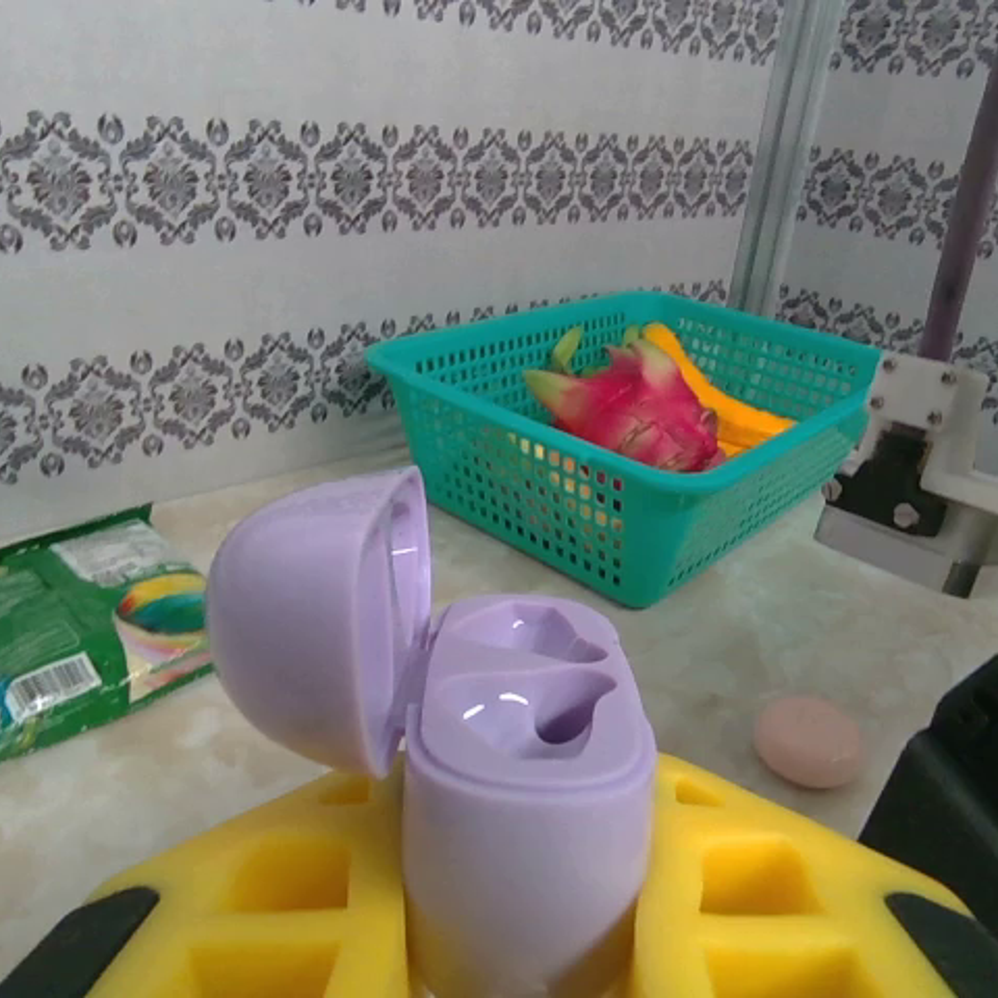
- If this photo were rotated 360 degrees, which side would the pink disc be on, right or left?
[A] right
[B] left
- A
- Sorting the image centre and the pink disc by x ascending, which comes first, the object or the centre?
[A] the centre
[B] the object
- A
